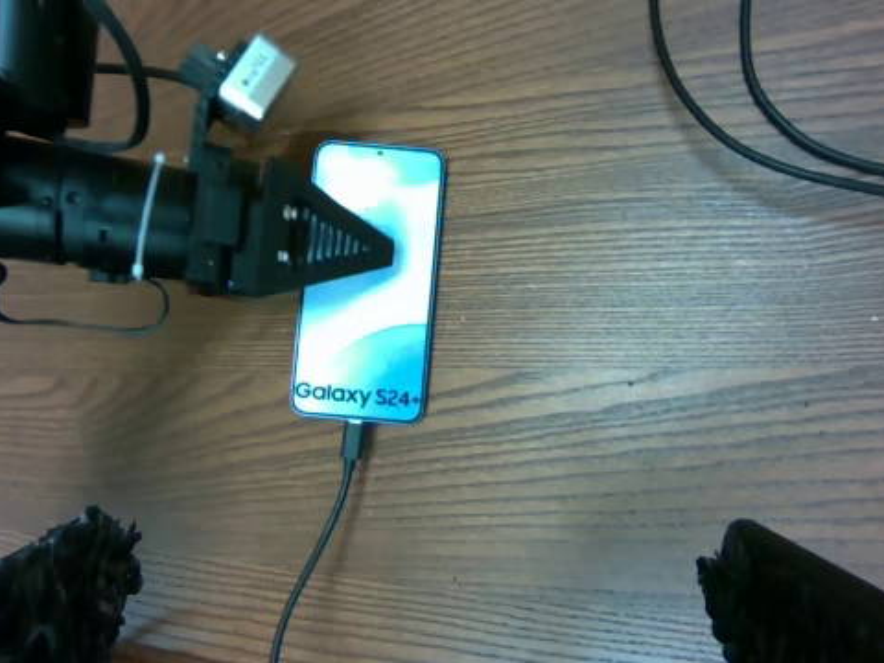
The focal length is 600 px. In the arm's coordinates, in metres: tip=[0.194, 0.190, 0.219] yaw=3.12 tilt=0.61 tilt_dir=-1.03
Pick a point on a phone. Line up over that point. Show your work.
Phone: pixel (365, 321)
Where the gripper would land: (588, 431)
Gap right in the picture ≈ -0.122 m
Gap up in the picture ≈ 0.059 m
Picture right, in the arm's axes = (cos(yaw), sin(yaw)) = (cos(3.12), sin(3.12)) = (-1.000, 0.022)
Picture up, in the arm's axes = (-sin(yaw), cos(yaw)) = (-0.022, -1.000)
Move = gap right * picture right + gap up * picture up = -0.122 * (-1.000, 0.022) + 0.059 * (-0.022, -1.000) = (0.121, -0.062) m
Target = tip + move = (0.194, 0.190) + (0.121, -0.062) = (0.315, 0.128) m
Length of the move = sqrt(0.121^2 + (-0.062)^2) = 0.136 m
Lined up already (within 0.02 m)? 0.136 >= 0.02, so no
